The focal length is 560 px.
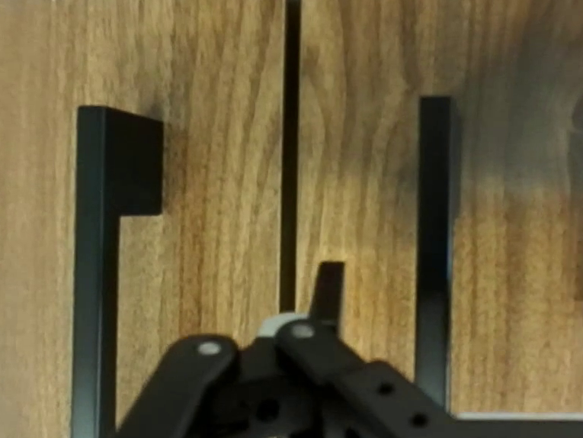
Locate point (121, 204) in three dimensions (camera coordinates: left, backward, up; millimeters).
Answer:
(57, -199, 5)

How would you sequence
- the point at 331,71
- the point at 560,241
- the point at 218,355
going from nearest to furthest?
the point at 218,355 → the point at 560,241 → the point at 331,71

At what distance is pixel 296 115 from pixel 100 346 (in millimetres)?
103

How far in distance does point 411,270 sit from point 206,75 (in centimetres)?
10.5

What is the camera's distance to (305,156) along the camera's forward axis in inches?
8.01

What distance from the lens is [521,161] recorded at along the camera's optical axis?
180mm

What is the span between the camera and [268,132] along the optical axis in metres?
0.207

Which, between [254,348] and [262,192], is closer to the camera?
[254,348]

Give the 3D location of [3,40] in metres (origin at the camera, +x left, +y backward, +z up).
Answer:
(0.113, -0.239, 0.071)

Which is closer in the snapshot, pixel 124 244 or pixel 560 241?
pixel 560 241

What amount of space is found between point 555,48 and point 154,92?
5.74 inches

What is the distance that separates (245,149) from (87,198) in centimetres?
5.5

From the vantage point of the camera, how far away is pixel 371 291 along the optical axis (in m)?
0.195

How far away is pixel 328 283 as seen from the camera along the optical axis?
0.469 feet

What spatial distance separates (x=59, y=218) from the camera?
0.231 m

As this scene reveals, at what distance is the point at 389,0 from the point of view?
0.195 m

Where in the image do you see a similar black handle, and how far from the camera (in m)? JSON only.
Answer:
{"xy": [434, 238], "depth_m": 0.161}

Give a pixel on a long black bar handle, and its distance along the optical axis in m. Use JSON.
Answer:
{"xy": [94, 268], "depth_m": 0.192}

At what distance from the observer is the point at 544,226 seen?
17.8cm
